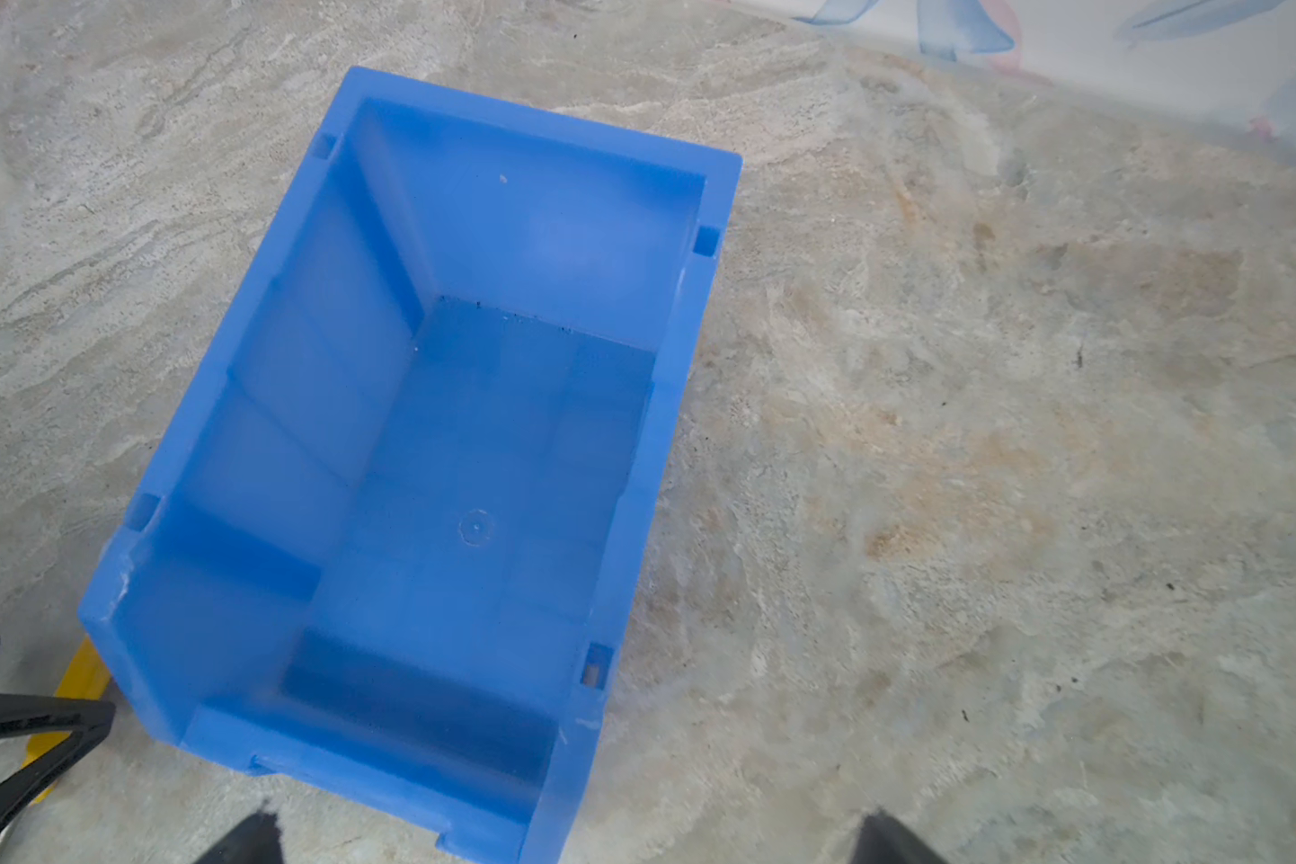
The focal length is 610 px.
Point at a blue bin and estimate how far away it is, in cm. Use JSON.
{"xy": [360, 599], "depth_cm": 28.4}
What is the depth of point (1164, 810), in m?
0.25
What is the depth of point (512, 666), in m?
0.27
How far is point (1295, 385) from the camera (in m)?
0.30
